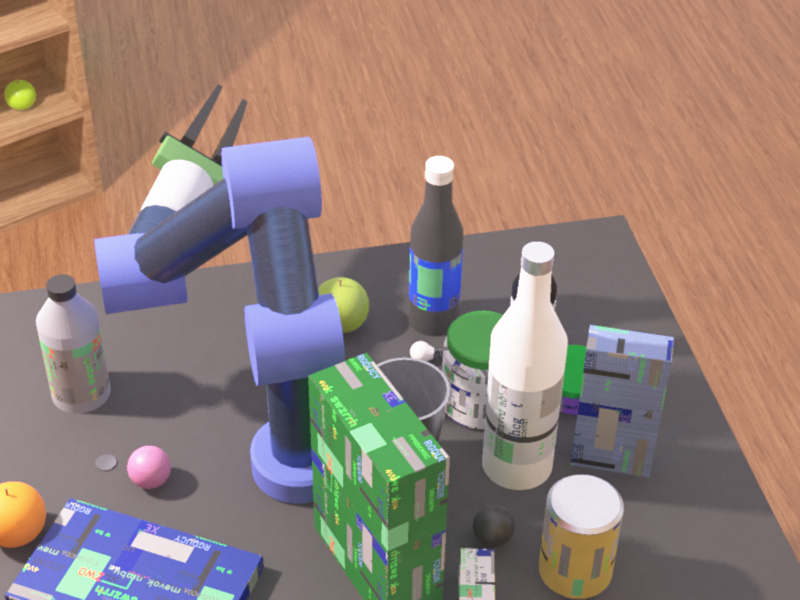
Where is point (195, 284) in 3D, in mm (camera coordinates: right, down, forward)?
(-250, -19, 1818)

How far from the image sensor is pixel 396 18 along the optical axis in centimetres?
362.4

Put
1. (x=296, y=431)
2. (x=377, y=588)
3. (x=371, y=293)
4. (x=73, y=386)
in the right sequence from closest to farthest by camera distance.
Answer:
(x=377, y=588) < (x=296, y=431) < (x=73, y=386) < (x=371, y=293)

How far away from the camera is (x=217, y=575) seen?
1.471 metres

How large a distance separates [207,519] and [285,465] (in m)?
0.098

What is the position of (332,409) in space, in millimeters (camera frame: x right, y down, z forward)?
(-62, 100, 1362)

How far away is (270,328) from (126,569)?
28.4 centimetres

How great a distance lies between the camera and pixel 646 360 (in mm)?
1485

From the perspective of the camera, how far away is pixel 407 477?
1.304 m

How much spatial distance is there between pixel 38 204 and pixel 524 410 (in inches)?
71.04

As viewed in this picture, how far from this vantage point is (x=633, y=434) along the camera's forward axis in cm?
155.9

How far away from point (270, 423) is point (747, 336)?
150.3cm

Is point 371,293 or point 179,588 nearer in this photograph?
point 179,588

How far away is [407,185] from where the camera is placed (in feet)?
10.305

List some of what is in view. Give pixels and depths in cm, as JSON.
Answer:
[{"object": "bottle", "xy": [525, 380], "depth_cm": 147.2}]

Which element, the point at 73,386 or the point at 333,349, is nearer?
the point at 333,349

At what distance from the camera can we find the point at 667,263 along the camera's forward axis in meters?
2.967

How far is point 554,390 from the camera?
149.7 centimetres
